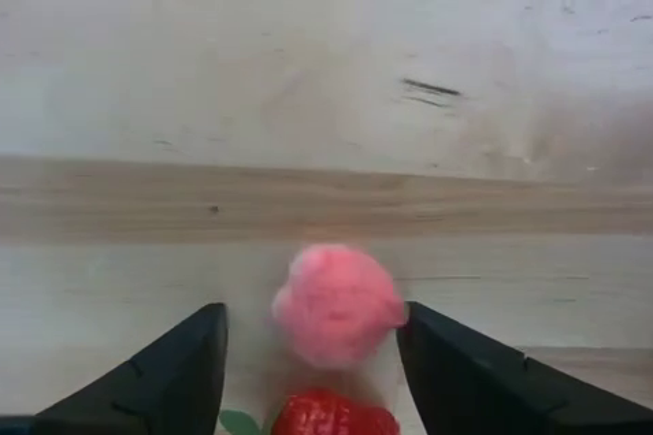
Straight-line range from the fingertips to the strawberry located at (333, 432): 2.5 cm.
